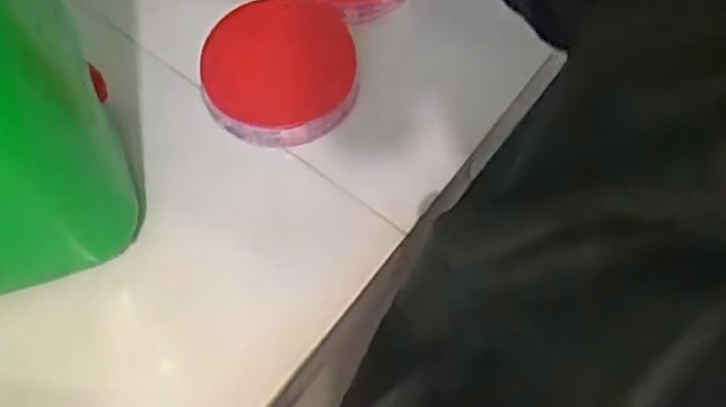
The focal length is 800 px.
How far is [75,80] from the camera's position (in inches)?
18.00

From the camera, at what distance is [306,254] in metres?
0.583

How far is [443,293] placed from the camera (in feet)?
1.456

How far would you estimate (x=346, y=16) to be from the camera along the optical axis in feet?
2.061

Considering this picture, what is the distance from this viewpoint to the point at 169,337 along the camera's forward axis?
0.547 metres

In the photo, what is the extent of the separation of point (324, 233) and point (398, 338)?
106 mm

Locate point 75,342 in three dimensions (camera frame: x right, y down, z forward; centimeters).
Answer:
(-19.7, 9.5, 54.0)

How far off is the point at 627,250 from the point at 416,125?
12.93 inches

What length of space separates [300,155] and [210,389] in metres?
0.183

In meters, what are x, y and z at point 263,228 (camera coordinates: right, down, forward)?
(-0.073, 0.018, 0.587)

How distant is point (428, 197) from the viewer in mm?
594

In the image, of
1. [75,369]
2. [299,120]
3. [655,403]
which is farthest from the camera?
[299,120]

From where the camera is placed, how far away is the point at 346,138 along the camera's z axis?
0.608 metres

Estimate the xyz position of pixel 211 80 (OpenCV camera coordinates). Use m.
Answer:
(-0.111, -0.090, 0.581)

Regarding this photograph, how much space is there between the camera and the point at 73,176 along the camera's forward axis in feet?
1.560

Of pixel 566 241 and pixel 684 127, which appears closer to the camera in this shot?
pixel 684 127

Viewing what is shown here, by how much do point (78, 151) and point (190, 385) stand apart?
177 millimetres

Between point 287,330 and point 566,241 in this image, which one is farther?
point 287,330

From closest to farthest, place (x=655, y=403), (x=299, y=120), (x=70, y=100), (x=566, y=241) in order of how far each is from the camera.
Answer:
(x=655, y=403) < (x=566, y=241) < (x=70, y=100) < (x=299, y=120)

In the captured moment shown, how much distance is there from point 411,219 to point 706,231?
339 millimetres

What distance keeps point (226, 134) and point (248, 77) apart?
1.94 inches

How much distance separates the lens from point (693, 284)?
26.3cm
